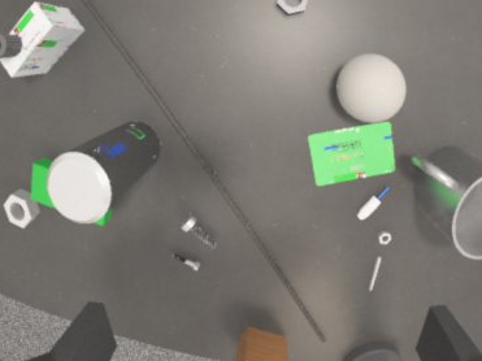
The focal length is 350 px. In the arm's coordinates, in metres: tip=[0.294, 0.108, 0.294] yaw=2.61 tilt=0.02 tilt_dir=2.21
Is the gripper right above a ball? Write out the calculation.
Ball: at (370, 87)
Going straight down, the gripper lands at: (263, 137)
Offset right in the image ≈ 0.085 m
Offset up in the image ≈ 0.056 m
Image right, in the arm's axes = (cos(yaw), sin(yaw)) = (cos(2.61), sin(2.61)) = (-0.862, 0.507)
Image up, in the arm's axes = (-sin(yaw), cos(yaw)) = (-0.507, -0.862)
Move = offset right × image right + offset up × image up = 0.085 × (-0.862, 0.507) + 0.056 × (-0.507, -0.862) = (-0.102, -0.005) m
New position = tip + move = (0.294, 0.108) + (-0.102, -0.005) = (0.192, 0.103) m
Length of the move = √((-0.102)² + (-0.005)²) = 0.102 m
Lined up (within 0.02 m)? 0.102 ≥ 0.02, so no
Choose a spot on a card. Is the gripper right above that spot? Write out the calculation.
Card: at (352, 153)
Going straight down, the gripper lands at: (263, 137)
Offset right in the image ≈ 0.090 m
Offset up in the image ≈ -0.015 m
Image right, in the arm's axes = (cos(yaw), sin(yaw)) = (cos(2.61), sin(2.61)) = (-0.862, 0.507)
Image up, in the arm's axes = (-sin(yaw), cos(yaw)) = (-0.507, -0.862)
Move = offset right × image right + offset up × image up = 0.090 × (-0.862, 0.507) + (-0.015) × (-0.507, -0.862) = (-0.070, 0.059) m
New position = tip + move = (0.294, 0.108) + (-0.070, 0.059) = (0.224, 0.167) m
Length of the move = √((-0.070)² + 0.059²) = 0.092 m
Lined up (within 0.02 m)? 0.092 ≥ 0.02, so no
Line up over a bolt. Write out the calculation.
Bolt: at (198, 231)
Going straight down, the gripper lands at: (263, 137)
Offset right in the image ≈ -0.070 m
Offset up in the image ≈ -0.097 m
Image right, in the arm's axes = (cos(yaw), sin(yaw)) = (cos(2.61), sin(2.61)) = (-0.862, 0.507)
Image up, in the arm's axes = (-sin(yaw), cos(yaw)) = (-0.507, -0.862)
Move = offset right × image right + offset up × image up = -0.070 × (-0.862, 0.507) + (-0.097) × (-0.507, -0.862) = (0.110, 0.048) m
New position = tip + move = (0.294, 0.108) + (0.110, 0.048) = (0.404, 0.156) m
Length of the move = √(0.110² + 0.048²) = 0.120 m
Lined up before the move (within 0.02 m)? 0.120 ≥ 0.02, so no
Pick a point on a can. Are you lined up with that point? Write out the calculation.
Can: at (101, 170)
Going straight down, the gripper lands at: (263, 137)
Offset right in the image ≈ -0.108 m
Offset up in the image ≈ 0.007 m, ignoring height (the point only appears below the landing spot because of the viewpoint)
Image right, in the arm's axes = (cos(yaw), sin(yaw)) = (cos(2.61), sin(2.61)) = (-0.862, 0.507)
Image up, in the arm's axes = (-sin(yaw), cos(yaw)) = (-0.507, -0.862)
Move = offset right × image right + offset up × image up = -0.108 × (-0.862, 0.507) + 0.007 × (-0.507, -0.862) = (0.090, -0.061) m
New position = tip + move = (0.294, 0.108) + (0.090, -0.061) = (0.384, 0.047) m
Length of the move = √(0.090² + (-0.061)²) = 0.109 m
Lined up (within 0.02 m)? 0.109 ≥ 0.02, so no
